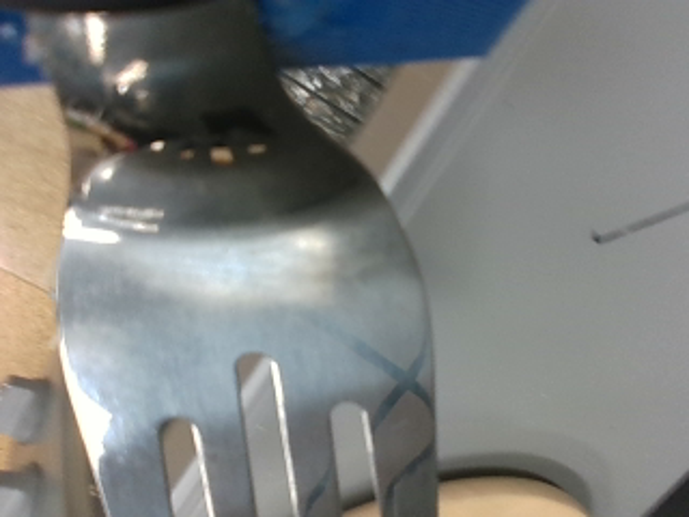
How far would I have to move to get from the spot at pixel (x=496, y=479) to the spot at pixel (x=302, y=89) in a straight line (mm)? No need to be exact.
211 mm.
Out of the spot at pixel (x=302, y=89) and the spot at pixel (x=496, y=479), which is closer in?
The spot at pixel (x=496, y=479).
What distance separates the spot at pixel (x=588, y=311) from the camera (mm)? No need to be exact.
221 mm.
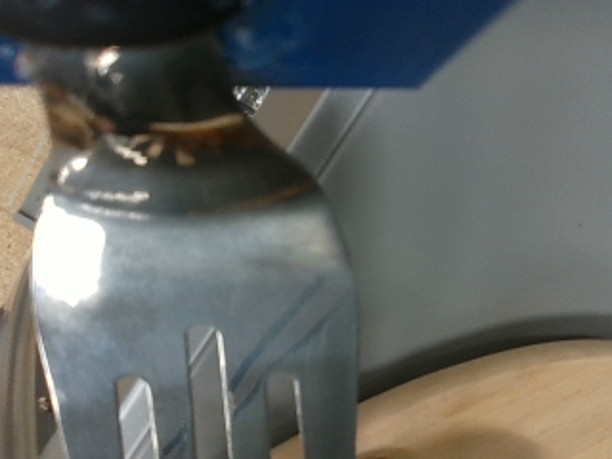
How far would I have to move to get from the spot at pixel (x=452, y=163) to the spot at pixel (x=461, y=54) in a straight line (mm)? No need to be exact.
24 mm.
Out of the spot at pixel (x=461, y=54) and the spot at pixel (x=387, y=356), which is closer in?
The spot at pixel (x=461, y=54).
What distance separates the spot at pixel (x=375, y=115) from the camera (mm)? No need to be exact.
129 mm.
